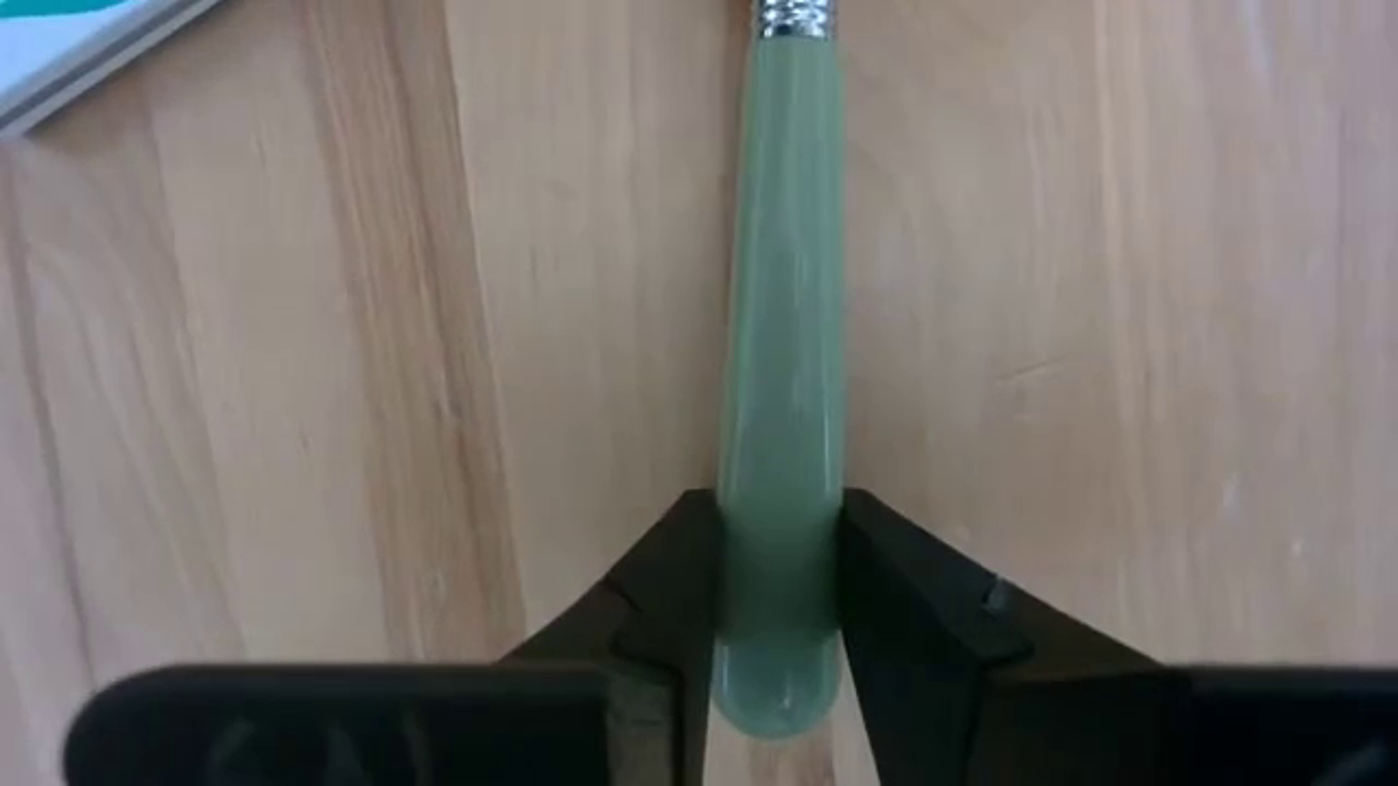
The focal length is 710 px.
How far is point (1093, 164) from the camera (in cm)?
9.8
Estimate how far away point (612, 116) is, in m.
0.09
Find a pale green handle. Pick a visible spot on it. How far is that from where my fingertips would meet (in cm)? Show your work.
Where the fingertips would meet: at (774, 514), depth ≈ 10.9 cm
Pale green handle: at (783, 396), depth ≈ 9.2 cm
Ahead = object depth - fingertip depth = 9.2 - 10.9 = -1.7 cm
Right of the fingertips ≈ 0.0 cm
Down from the fingertips ≈ -1.8 cm
Distance = sqrt(ahead^2 + right^2 + down^2) = sqrt((-1.7)^2 + 0.0^2 + (-1.8)^2) = 2.5 cm
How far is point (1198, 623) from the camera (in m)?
0.11
